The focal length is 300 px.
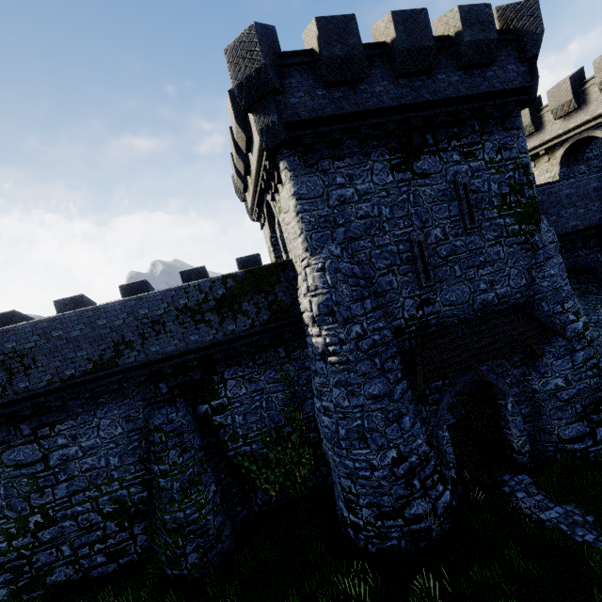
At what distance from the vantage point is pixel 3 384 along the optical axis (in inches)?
420

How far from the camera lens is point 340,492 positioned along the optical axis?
443 inches

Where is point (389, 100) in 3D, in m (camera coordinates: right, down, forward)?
(2.99, -6.74, 10.11)

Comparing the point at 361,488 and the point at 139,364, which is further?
the point at 139,364

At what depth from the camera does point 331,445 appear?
34.7ft

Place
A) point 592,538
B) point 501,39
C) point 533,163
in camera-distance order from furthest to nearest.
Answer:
point 533,163 > point 501,39 > point 592,538

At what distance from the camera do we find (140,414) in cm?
1208

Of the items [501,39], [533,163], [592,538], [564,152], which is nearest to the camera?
[592,538]

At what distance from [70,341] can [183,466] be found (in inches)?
245

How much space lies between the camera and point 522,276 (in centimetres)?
1193

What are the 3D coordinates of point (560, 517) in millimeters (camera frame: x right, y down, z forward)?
(8307, 6950, 9648)

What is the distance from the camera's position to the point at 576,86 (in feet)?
57.7

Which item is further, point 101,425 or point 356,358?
point 101,425

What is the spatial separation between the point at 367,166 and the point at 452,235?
411cm

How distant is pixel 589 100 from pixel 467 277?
15.9 meters

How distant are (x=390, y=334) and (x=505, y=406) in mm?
6018

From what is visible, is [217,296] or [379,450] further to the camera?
[217,296]

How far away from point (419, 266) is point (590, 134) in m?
17.2

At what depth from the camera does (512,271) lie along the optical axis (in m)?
11.8

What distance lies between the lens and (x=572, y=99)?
17656 mm

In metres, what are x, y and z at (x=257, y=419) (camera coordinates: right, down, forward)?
(-1.89, 5.11, 13.02)

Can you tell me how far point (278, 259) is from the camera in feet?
53.7

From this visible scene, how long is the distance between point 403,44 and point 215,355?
12660 millimetres
